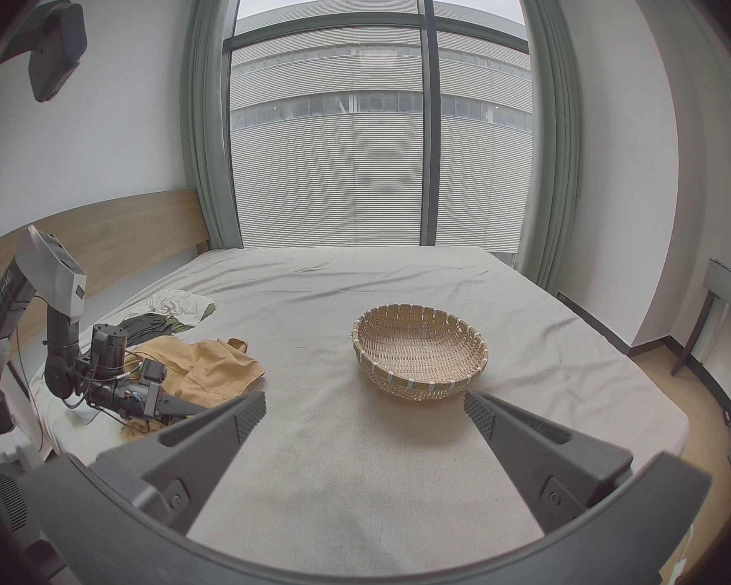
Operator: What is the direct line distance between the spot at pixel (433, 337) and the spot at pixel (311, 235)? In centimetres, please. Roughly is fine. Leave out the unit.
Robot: 122
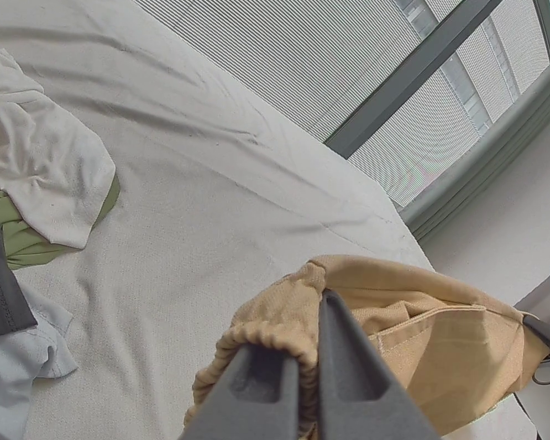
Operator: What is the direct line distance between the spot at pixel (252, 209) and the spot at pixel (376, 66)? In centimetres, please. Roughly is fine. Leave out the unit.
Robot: 115
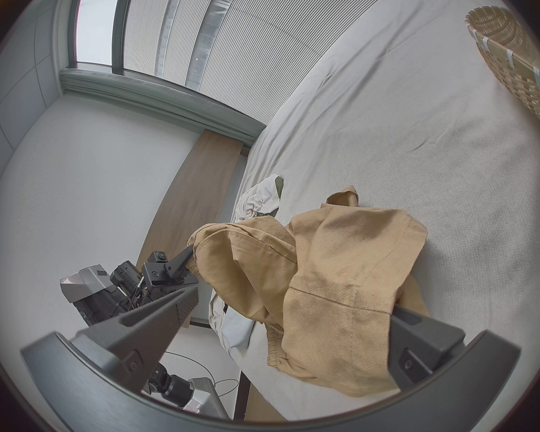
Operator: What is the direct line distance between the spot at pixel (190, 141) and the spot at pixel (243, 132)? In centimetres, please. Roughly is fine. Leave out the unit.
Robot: 49
